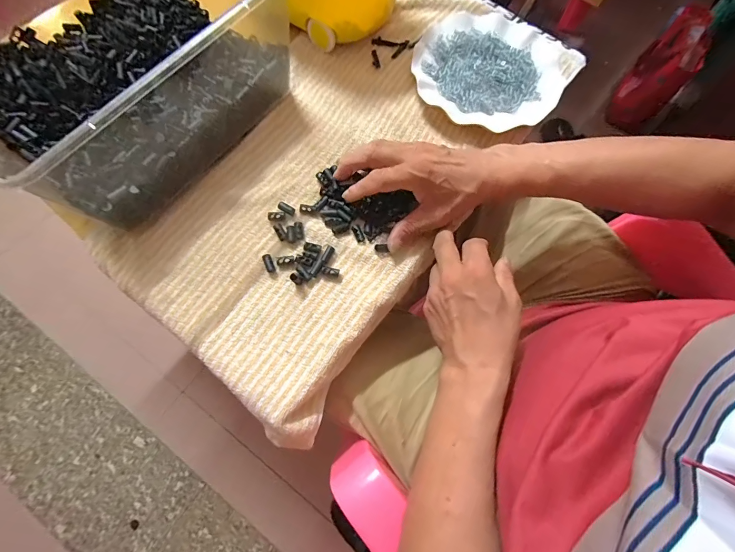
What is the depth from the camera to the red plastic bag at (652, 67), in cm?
101.1
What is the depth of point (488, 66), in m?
0.437
